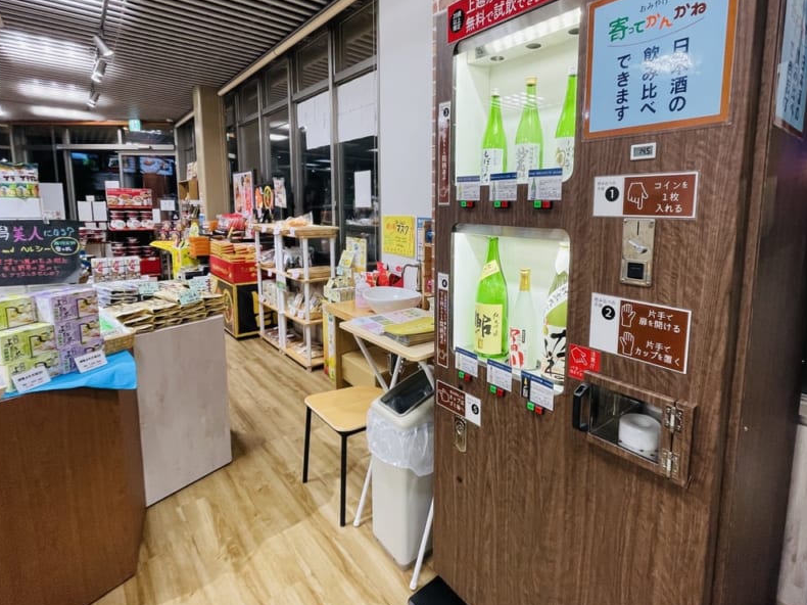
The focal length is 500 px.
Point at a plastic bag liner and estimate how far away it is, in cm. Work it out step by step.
Pixel: (402, 445)
Edges: (368, 429), (432, 459)
Size in the image = √((432 - 368)² + (459 - 429)²) = 71 px
Actual size ≈ 21.1 cm
Distance from the camera = focal length · actual size / size in the image = 500 · 21.1 / 71 = 148.6 cm
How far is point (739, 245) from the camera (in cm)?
81.9
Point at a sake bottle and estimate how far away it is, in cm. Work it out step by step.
Pixel: (556, 319)
Edges: (551, 378), (564, 241)
Size in the image = √((564 - 551)² + (378 - 241)²) = 138 px
Actual size ≈ 32.2 cm
Distance from the camera = focal length · actual size / size in the image = 500 · 32.2 / 138 = 116.7 cm
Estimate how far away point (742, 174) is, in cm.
79.8
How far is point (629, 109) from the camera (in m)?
0.91
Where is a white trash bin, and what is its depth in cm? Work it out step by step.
Pixel: (401, 465)
Edges: (399, 563), (406, 379)
Size in the image = √((406 - 399)² + (563 - 379)²) = 184 px
Actual size ≈ 56.0 cm
Distance from the camera = focal length · actual size / size in the image = 500 · 56.0 / 184 = 152.2 cm
